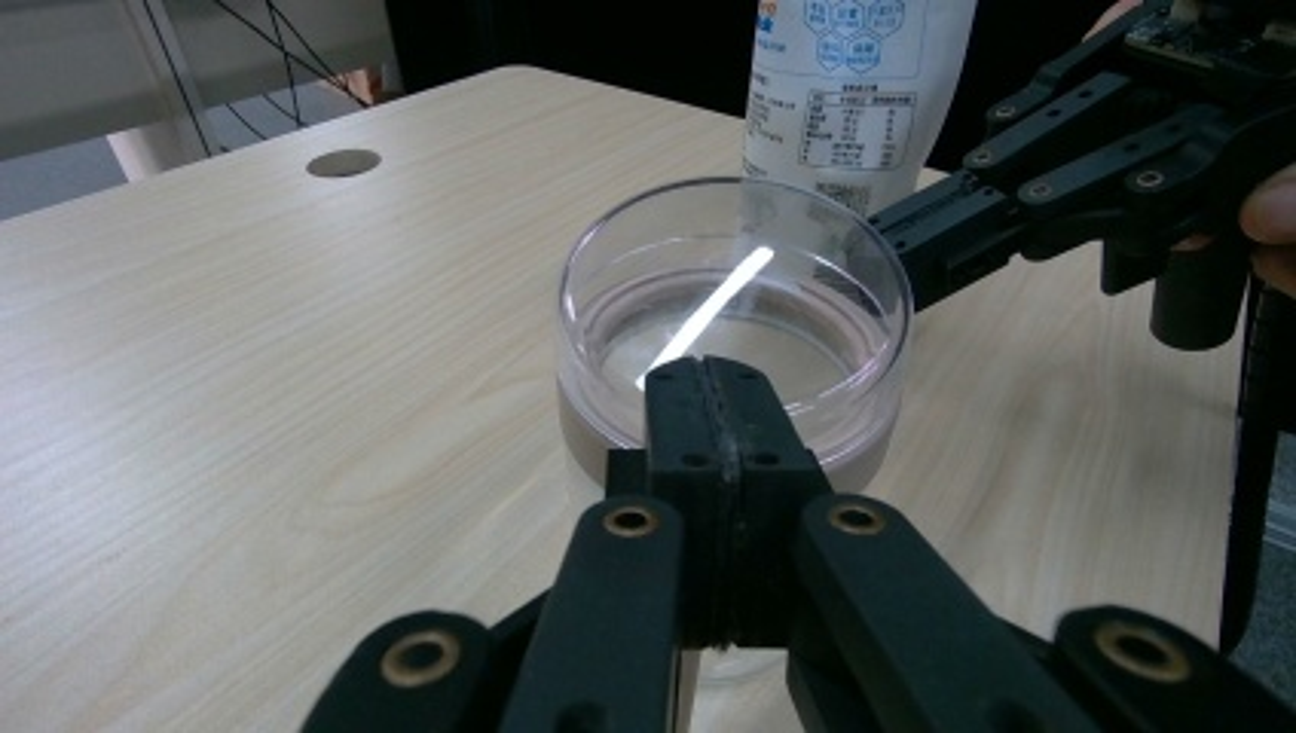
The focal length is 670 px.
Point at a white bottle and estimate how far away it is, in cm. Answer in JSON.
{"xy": [857, 59], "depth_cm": 23.1}
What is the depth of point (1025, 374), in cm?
29.7
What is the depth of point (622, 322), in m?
0.15
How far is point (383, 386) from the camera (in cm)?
28.2
